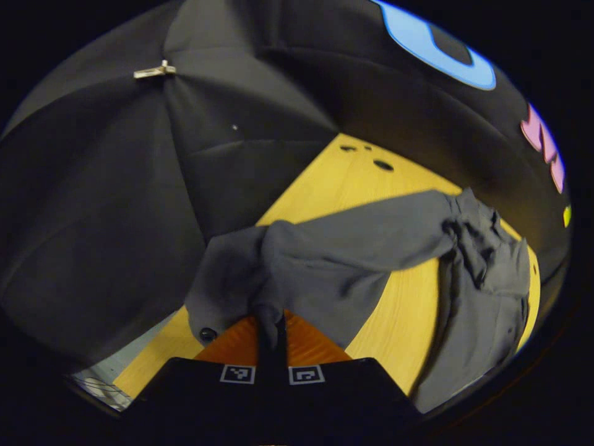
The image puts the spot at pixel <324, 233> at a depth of 23.7 cm.
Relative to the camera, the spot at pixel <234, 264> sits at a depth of 17.9 cm.
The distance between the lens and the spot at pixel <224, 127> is 43.7 cm.
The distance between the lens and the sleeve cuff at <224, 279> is 16.5 cm.
